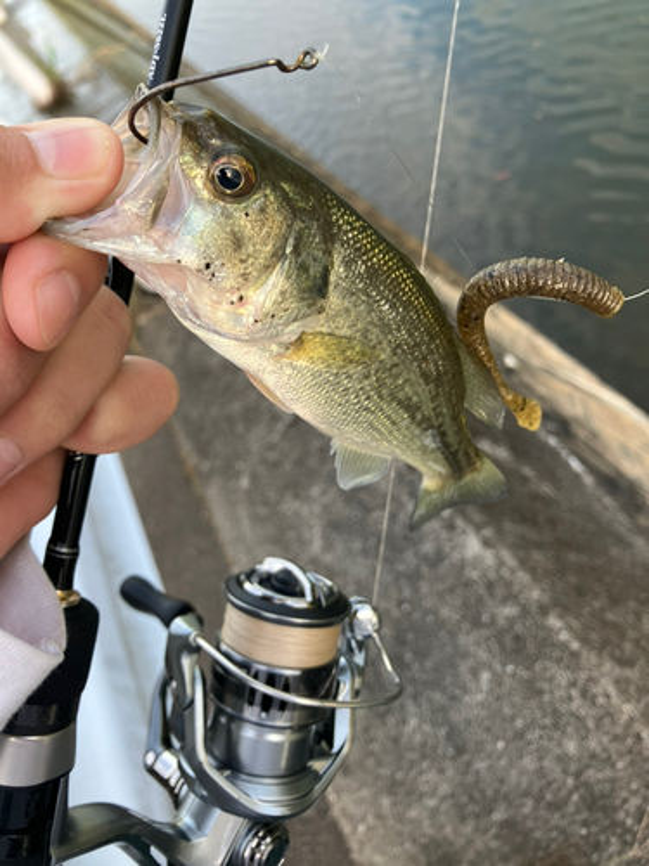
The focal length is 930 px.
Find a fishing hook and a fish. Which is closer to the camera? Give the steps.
Fishing hook: pixel (224, 73), depth: about 21.4 cm
Fish: pixel (300, 300), depth: about 27.7 cm
Comparison: 21.4 < 27.7
Closer: fishing hook
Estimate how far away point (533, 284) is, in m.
0.251
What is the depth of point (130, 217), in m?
0.248
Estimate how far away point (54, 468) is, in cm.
37.3
